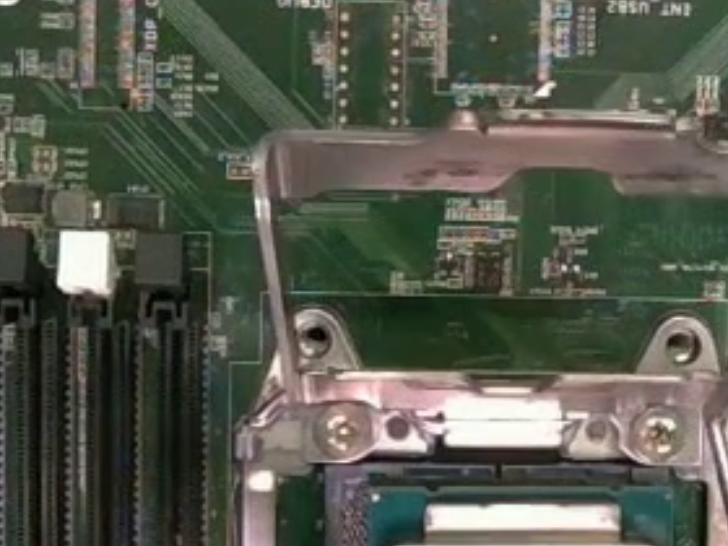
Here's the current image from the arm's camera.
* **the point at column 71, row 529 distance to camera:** 160 millimetres
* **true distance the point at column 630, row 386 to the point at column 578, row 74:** 48 millimetres
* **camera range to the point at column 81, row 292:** 145 millimetres
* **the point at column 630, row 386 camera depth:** 151 millimetres
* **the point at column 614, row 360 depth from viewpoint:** 157 millimetres
